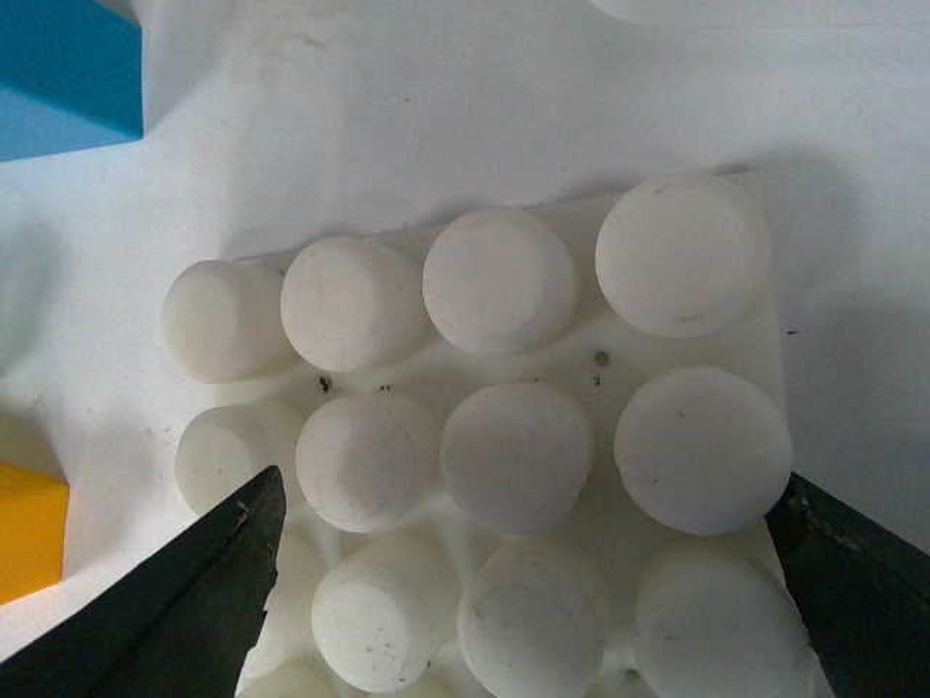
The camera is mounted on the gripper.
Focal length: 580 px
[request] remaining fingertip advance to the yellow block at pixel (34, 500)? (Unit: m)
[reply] 0.047 m
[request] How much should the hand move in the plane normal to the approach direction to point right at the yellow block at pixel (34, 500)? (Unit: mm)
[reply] left 134 mm / down 51 mm
